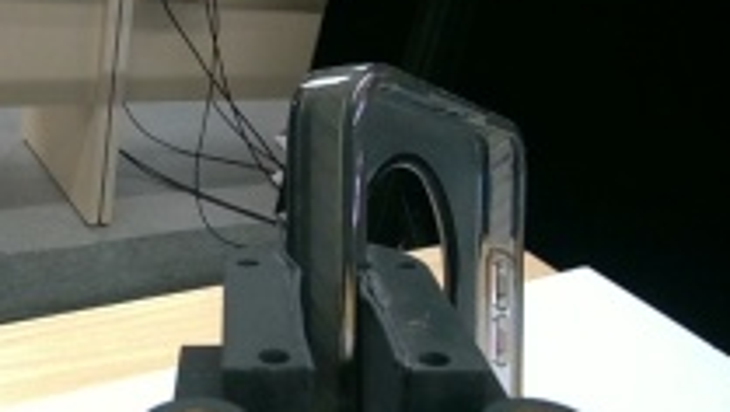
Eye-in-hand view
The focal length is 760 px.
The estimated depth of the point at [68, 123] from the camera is 1.87 meters.
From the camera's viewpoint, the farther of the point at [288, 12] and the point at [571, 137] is the point at [288, 12].
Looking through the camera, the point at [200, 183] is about 2.19 meters away.
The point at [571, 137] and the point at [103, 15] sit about 0.99 meters from each other.
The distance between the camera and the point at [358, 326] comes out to 0.10 meters.
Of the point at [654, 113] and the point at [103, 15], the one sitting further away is the point at [103, 15].
